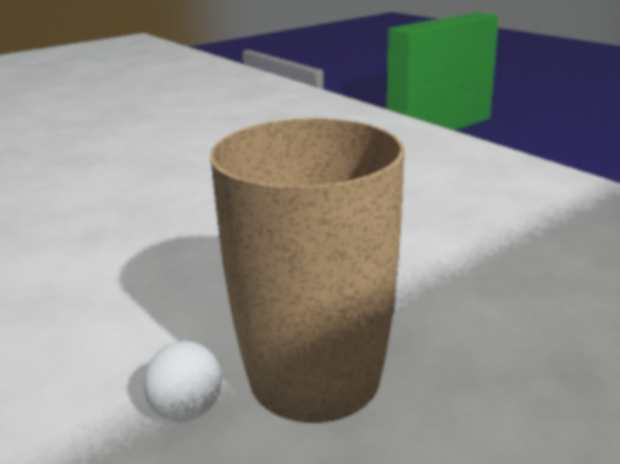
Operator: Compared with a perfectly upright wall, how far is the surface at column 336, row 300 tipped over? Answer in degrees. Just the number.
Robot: 2
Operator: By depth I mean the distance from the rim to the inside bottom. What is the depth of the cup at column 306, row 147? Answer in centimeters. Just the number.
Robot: 13
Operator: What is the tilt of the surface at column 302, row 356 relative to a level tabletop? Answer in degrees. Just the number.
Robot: 85
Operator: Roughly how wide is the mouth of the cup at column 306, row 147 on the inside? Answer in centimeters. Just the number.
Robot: 9
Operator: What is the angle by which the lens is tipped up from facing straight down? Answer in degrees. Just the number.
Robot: 62
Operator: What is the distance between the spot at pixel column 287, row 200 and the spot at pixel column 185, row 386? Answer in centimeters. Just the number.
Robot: 11
